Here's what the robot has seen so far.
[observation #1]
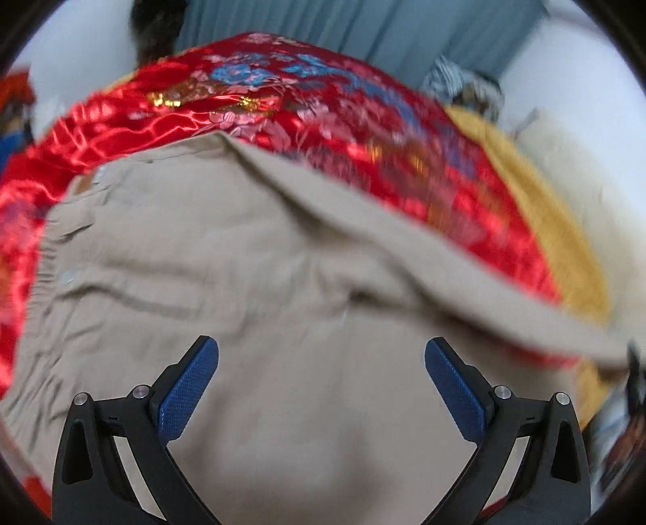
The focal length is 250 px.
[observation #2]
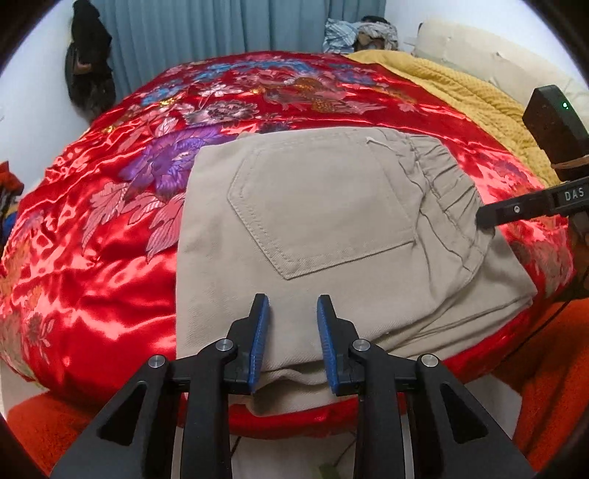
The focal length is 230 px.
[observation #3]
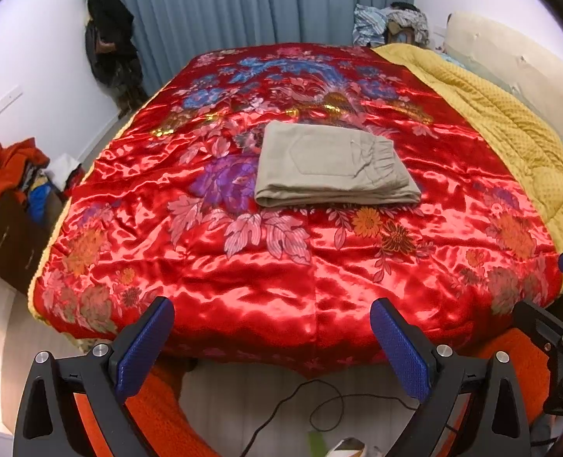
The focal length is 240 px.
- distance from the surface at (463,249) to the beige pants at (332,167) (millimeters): 275
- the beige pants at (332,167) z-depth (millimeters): 409
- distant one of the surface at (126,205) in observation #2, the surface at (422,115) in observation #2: surface at (422,115) in observation #2
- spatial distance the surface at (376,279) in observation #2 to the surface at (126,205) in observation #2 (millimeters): 252
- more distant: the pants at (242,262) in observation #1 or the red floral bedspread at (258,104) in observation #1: red floral bedspread
